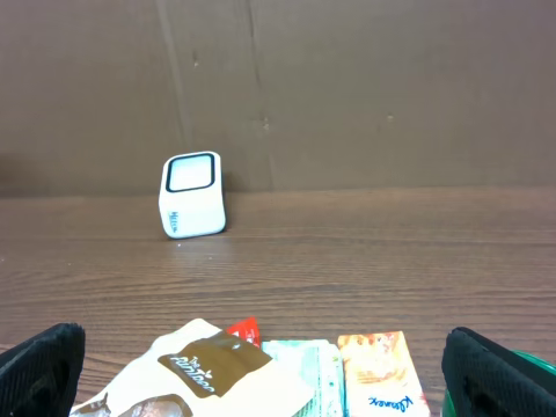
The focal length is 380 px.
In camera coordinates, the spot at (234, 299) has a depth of 0.400 metres.
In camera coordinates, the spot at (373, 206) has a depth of 0.557 metres.
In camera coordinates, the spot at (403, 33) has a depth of 0.505 metres.
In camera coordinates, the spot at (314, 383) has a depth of 0.259 metres.
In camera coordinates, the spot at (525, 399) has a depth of 0.068 metres.
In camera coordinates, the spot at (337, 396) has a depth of 0.249 metres.
